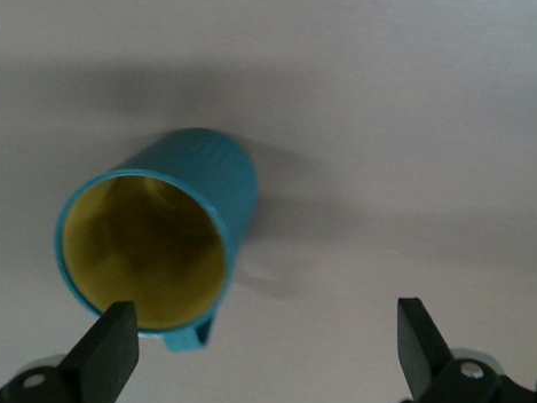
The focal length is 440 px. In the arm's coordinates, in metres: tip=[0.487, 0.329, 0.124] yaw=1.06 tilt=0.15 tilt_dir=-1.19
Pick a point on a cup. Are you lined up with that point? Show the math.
Cup: pixel (150, 235)
Spot straight below the gripper: (296, 196)
Gap right in the picture ≈ -0.086 m
Gap up in the picture ≈ -0.017 m
Picture right, in the arm's axes = (cos(yaw), sin(yaw)) = (cos(1.06), sin(1.06)) = (0.489, 0.872)
Picture up, in the arm's axes = (-sin(yaw), cos(yaw)) = (-0.872, 0.489)
Move = gap right * picture right + gap up * picture up = -0.086 * (0.489, 0.872) + (-0.017) * (-0.872, 0.489) = (-0.027, -0.083) m
Goal = tip + move = (0.487, 0.329) + (-0.027, -0.083) = (0.460, 0.246) m
Length of the move = sqrt((-0.027)^2 + (-0.083)^2) = 0.087 m
Lined up (within 0.02 m)? 0.087 >= 0.02, so no
